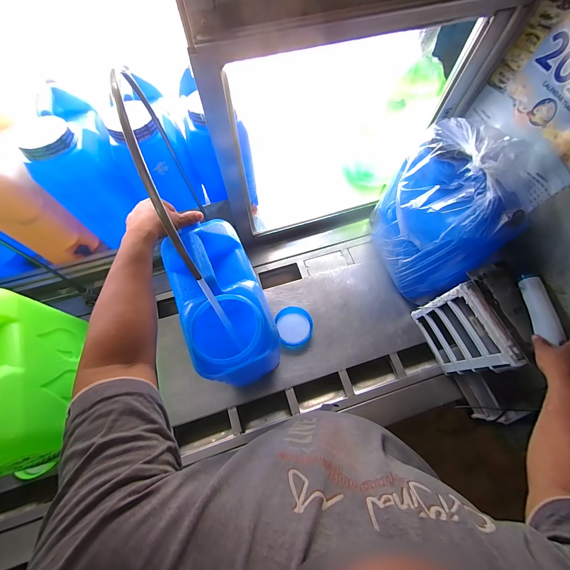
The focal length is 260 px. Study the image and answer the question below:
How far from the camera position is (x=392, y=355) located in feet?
2.820

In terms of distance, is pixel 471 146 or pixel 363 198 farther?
pixel 363 198

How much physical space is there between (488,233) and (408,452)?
49.3 centimetres

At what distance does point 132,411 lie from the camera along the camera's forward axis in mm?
274

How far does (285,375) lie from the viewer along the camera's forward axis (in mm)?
830

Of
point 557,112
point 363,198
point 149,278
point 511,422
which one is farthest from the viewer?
point 363,198

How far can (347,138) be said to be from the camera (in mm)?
1045

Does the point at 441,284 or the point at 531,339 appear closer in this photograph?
the point at 531,339

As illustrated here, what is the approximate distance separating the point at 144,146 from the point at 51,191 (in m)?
0.310

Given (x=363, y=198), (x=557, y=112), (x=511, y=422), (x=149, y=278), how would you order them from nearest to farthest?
1. (x=149, y=278)
2. (x=557, y=112)
3. (x=511, y=422)
4. (x=363, y=198)

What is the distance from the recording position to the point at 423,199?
2.134 feet

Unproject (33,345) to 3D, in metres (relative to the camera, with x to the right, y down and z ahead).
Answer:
(-0.518, 0.124, 0.540)

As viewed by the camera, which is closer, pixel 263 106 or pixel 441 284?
pixel 441 284

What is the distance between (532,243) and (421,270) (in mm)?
247

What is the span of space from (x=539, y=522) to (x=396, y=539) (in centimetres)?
21.2

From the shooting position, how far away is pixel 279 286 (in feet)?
3.087

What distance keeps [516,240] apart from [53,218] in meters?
1.333

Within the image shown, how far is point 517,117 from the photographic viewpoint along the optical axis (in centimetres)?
62.3

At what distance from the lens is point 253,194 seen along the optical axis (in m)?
0.969

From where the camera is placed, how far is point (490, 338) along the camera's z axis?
0.645 metres

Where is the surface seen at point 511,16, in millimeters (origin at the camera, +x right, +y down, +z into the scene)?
(484, -574, 557)

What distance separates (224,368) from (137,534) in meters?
0.273

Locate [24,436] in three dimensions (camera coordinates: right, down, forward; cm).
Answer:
(-46.5, 27.0, 46.7)
